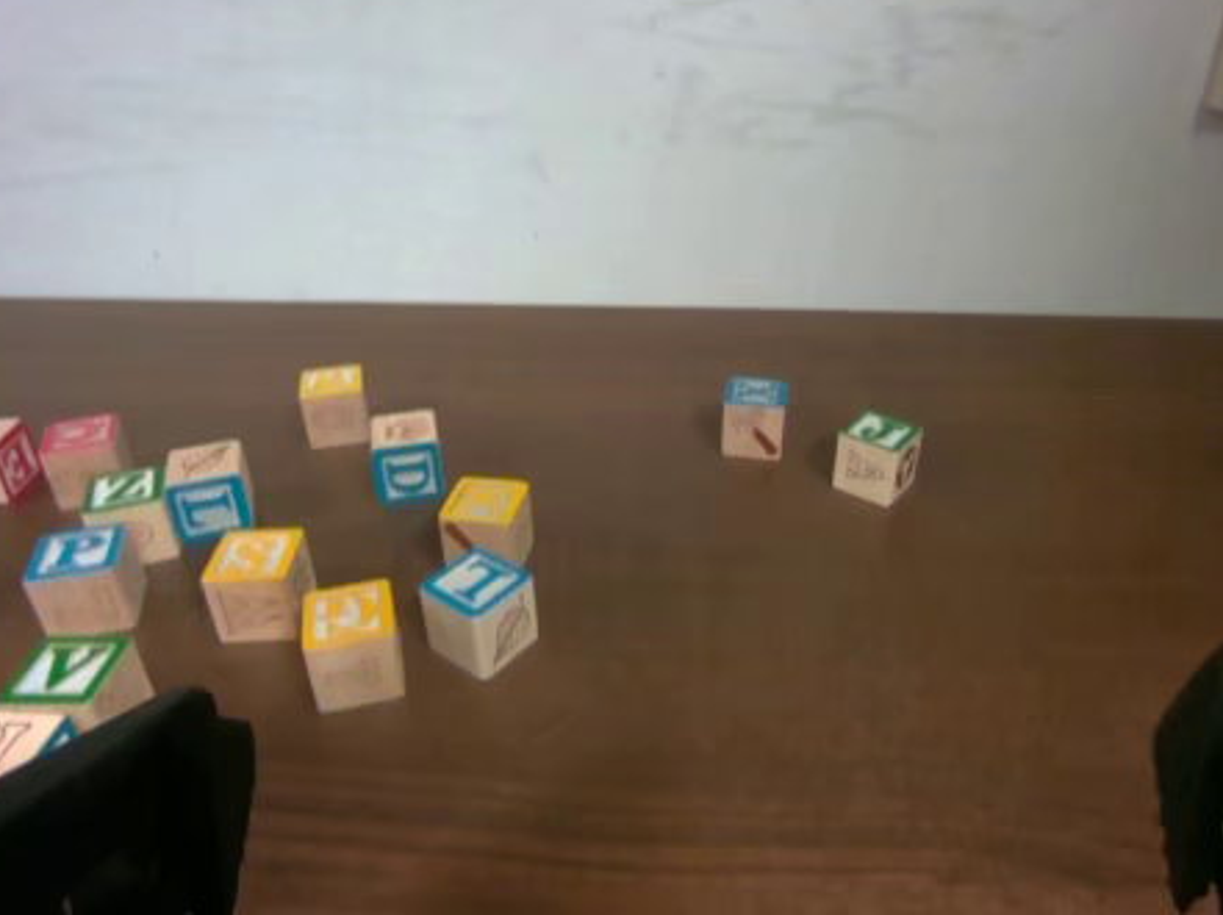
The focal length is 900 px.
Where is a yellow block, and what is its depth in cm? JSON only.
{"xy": [348, 611], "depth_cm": 31.6}
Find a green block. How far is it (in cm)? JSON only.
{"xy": [70, 666], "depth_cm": 29.4}
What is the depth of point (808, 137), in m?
0.580
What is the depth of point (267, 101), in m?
0.575
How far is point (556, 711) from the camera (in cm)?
31.9
